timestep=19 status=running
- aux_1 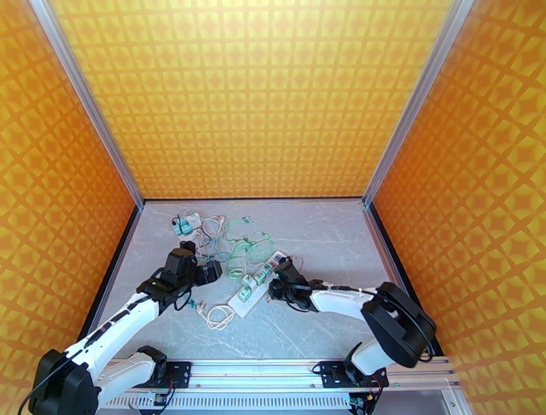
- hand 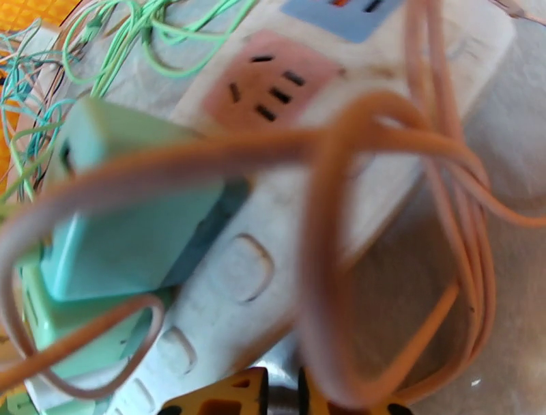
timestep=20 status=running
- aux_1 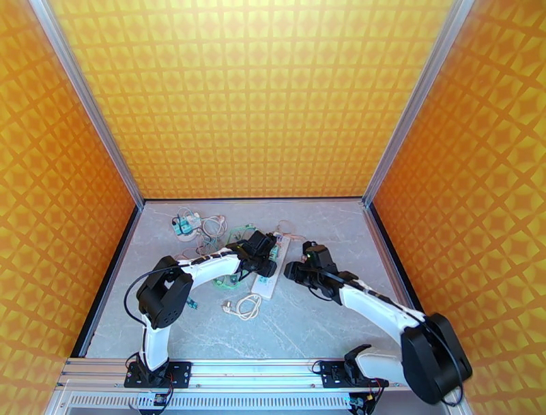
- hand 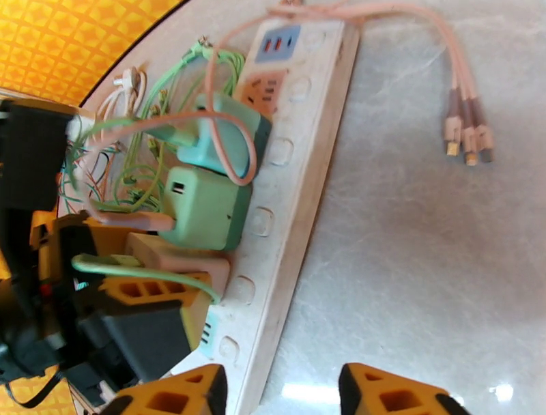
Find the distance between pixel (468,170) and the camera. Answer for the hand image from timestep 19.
6.9 cm

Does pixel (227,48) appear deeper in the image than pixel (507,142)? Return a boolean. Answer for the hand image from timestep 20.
true

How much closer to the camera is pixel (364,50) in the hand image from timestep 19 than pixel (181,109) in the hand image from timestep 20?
20.8 cm

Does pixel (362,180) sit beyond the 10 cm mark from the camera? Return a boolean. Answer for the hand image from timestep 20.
true

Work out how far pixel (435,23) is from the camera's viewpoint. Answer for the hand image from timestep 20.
14.5 cm

